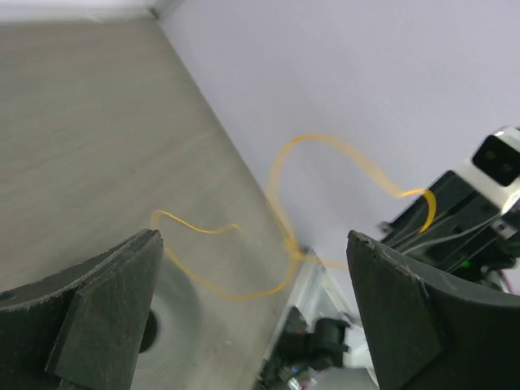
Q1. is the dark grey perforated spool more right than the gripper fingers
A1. no

